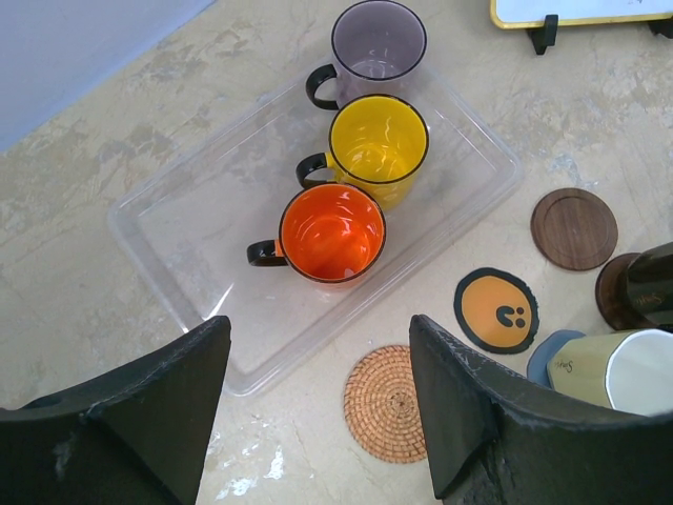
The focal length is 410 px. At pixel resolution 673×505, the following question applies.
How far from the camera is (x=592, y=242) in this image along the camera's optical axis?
0.423 meters

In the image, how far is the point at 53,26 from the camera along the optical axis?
407 millimetres

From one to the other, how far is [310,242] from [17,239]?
315 millimetres

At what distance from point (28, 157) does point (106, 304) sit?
195 mm

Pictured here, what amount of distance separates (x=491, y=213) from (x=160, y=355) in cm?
39.8

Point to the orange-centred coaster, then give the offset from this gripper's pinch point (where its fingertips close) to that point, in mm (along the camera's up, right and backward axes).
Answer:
(496, 310), offset (-31, 165, -265)

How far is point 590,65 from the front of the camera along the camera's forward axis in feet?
1.553

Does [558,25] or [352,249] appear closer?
[352,249]

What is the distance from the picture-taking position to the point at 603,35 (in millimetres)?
482

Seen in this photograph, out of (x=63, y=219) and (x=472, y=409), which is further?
(x=63, y=219)

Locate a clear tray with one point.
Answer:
[178,210]

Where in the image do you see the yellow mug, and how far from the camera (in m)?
(380,142), 0.429 m

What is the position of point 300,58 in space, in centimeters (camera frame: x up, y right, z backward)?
(23.1, -4.9, -47.6)

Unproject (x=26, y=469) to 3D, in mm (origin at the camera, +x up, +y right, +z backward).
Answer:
(-27, -40, -52)

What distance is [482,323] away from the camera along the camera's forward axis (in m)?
0.411

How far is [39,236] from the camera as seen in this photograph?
1.414ft

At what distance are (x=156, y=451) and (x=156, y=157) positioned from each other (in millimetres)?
427

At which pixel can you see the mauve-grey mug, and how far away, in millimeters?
(380,42), 431 millimeters

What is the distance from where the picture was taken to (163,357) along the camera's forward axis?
0.100 m

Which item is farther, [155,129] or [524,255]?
[155,129]

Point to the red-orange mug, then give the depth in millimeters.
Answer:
(331, 234), 415 millimeters

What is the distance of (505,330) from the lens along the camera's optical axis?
0.409 m
